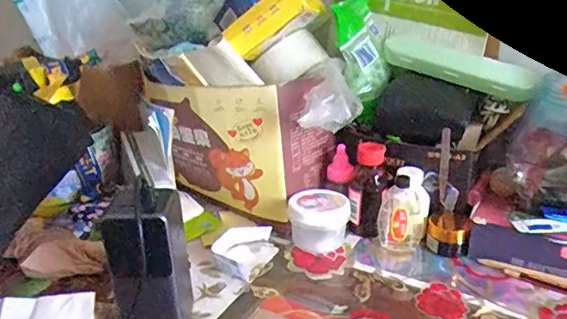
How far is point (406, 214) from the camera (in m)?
0.526
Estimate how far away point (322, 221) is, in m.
0.536
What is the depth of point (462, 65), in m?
0.547
